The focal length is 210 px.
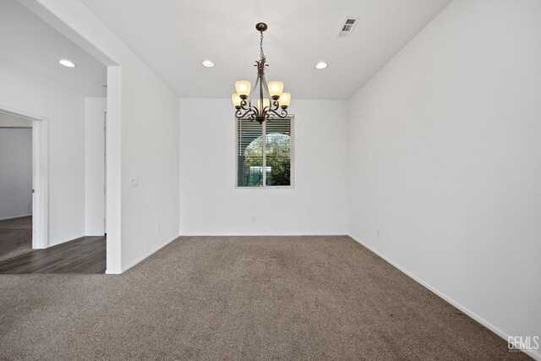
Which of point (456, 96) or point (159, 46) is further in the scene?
point (159, 46)

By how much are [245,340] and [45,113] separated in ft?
16.0

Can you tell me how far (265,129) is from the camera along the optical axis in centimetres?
459

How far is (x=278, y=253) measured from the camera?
341cm

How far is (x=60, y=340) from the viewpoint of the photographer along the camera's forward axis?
1.53 m

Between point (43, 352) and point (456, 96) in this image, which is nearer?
point (43, 352)

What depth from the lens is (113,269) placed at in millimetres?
2598

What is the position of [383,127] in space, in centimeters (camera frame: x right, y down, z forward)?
(176, -83, 321)

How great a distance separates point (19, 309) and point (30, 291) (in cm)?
38

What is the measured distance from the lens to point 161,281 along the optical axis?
2.42m

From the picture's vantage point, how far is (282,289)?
226 centimetres

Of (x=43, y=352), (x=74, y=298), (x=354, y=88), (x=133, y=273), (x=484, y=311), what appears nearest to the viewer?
(x=43, y=352)

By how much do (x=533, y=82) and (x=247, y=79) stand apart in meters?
3.27

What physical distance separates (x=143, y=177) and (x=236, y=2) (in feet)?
8.51

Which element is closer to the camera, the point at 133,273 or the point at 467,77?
the point at 467,77

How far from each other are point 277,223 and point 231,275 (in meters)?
2.01

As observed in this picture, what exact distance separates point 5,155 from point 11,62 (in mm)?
5168

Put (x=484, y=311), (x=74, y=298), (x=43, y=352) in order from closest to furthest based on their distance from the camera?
(x=43, y=352), (x=484, y=311), (x=74, y=298)

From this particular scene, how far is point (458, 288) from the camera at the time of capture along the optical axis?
1.94m

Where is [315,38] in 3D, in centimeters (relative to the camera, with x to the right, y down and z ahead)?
(56, -176, 254)

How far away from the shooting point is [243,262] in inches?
119

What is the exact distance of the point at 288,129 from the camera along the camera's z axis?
460cm

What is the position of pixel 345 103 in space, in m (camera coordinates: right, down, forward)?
(1.66, -1.70, 4.54)
